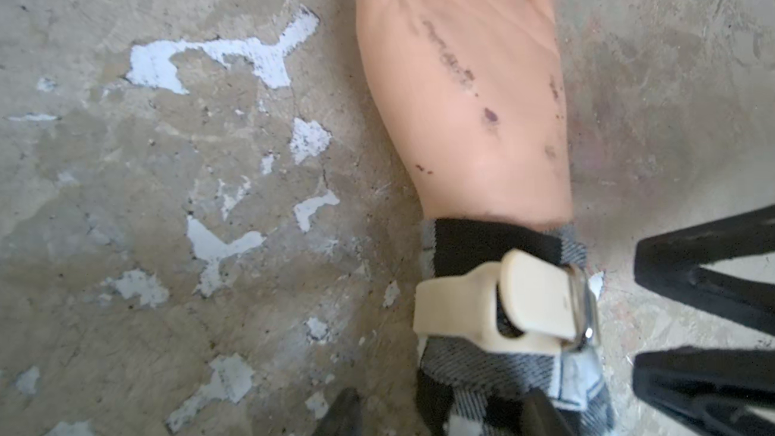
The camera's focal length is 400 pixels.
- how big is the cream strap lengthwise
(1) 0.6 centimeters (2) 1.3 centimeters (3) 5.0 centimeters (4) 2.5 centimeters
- (3)
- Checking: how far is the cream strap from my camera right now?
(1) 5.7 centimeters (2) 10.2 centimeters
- (2)
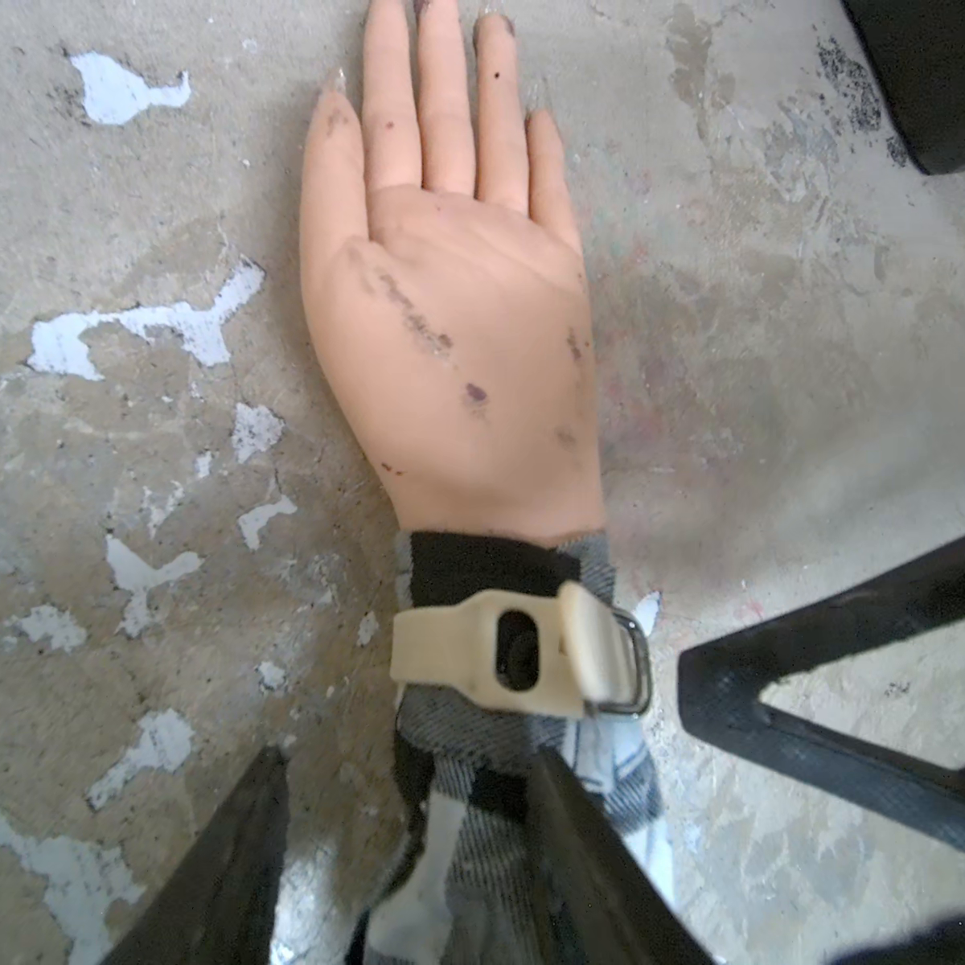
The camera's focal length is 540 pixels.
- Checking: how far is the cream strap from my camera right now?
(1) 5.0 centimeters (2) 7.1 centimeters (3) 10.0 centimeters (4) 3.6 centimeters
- (3)
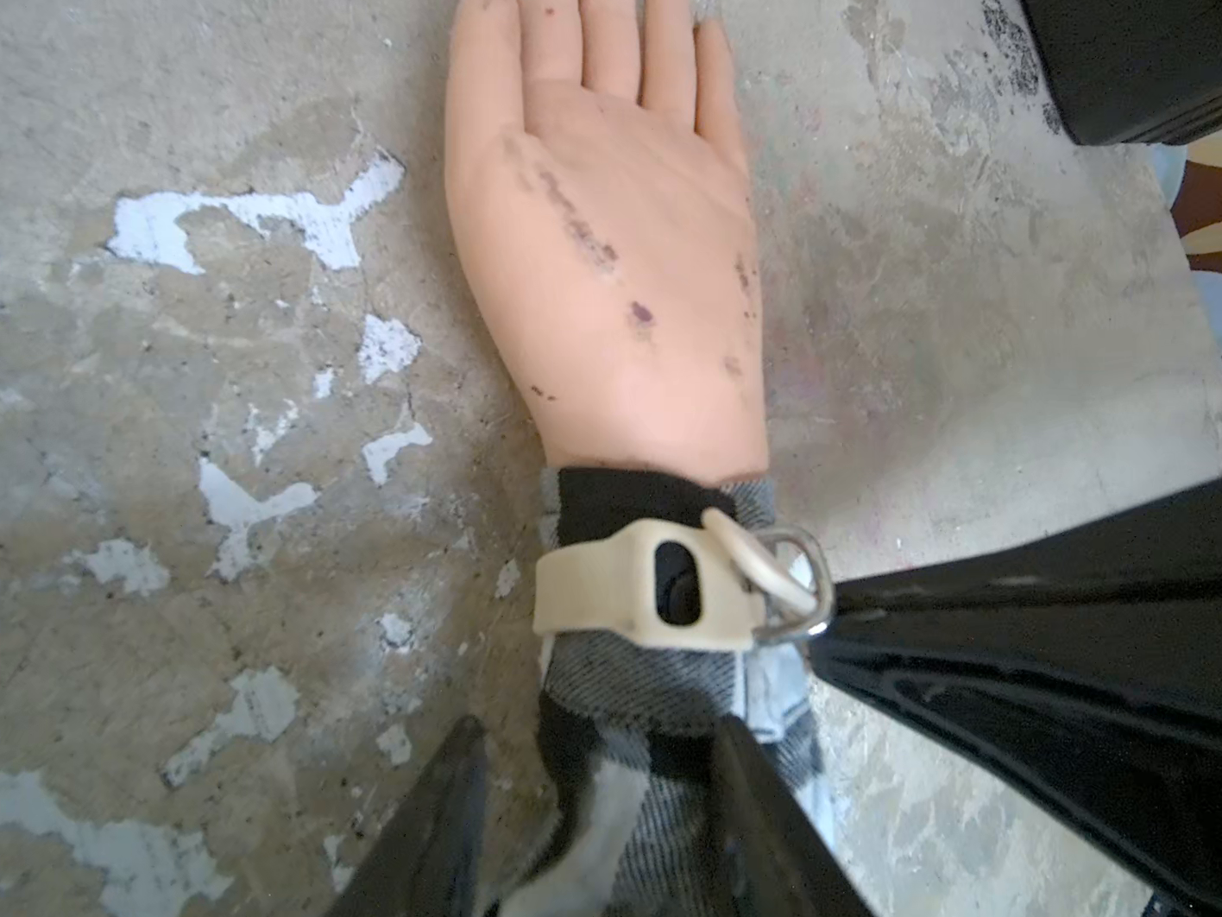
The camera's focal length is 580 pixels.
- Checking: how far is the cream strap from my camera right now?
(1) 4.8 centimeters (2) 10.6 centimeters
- (2)
